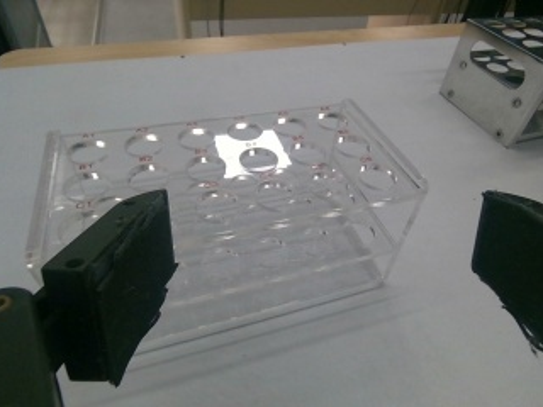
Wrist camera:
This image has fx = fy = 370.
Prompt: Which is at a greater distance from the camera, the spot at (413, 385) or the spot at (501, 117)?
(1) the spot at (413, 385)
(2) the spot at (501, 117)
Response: 2

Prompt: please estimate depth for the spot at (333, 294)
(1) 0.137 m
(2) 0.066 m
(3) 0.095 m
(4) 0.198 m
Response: 4

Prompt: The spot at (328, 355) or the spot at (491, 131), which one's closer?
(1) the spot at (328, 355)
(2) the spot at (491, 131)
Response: 1

